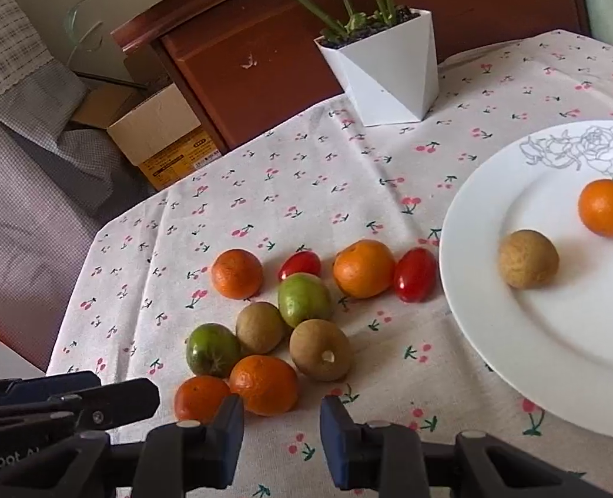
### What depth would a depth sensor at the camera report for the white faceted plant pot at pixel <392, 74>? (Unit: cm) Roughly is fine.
33 centimetres, roughly.

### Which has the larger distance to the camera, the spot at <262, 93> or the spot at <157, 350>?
The spot at <262, 93> is the farther one.

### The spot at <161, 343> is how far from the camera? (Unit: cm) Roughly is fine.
The spot at <161, 343> sits about 27 centimetres away.

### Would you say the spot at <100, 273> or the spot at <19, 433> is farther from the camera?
The spot at <100, 273> is further away.

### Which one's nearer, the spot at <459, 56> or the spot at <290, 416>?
The spot at <290, 416> is in front.

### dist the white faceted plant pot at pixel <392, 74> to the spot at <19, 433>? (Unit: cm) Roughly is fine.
Looks like 34 centimetres.

